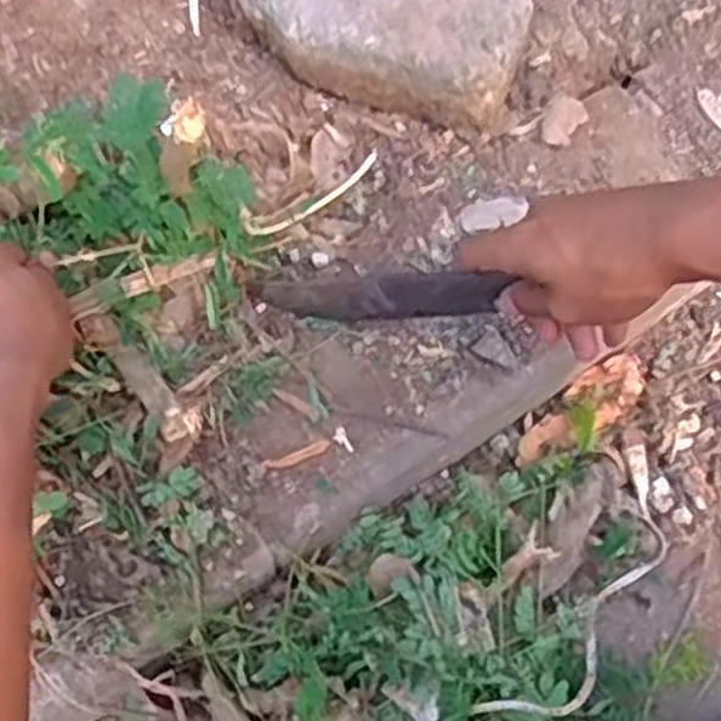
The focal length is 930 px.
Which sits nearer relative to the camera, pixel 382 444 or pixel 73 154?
pixel 73 154

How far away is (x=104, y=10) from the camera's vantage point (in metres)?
0.71

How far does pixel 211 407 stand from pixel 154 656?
0.497 feet

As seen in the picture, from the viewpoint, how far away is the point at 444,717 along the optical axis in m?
0.57

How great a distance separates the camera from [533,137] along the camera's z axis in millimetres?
686

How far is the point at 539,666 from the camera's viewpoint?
61.3 cm

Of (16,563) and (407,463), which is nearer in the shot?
(16,563)

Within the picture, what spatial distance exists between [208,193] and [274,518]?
20.2 cm

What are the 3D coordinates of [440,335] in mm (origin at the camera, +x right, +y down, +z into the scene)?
(51, -16, 609)

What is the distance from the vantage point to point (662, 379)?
0.71m

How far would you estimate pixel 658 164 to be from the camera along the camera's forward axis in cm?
68.0

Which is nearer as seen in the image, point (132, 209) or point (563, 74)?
point (132, 209)

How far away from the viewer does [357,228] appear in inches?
25.50

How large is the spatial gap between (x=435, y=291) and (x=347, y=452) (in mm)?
114

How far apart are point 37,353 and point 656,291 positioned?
28.7cm

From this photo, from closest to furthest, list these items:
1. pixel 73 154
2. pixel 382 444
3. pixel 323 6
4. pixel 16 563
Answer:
pixel 16 563 < pixel 73 154 < pixel 382 444 < pixel 323 6

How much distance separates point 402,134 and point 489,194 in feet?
0.26

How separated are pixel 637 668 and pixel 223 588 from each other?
0.927 ft

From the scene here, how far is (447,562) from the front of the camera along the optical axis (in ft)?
2.04

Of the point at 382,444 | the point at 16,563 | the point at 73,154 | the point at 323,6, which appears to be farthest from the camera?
the point at 323,6

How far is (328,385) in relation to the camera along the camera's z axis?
59.3cm

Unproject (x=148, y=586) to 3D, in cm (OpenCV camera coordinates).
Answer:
(-12.3, 13.2, 53.6)

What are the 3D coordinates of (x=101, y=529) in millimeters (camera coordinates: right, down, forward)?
(-154, 101, 547)
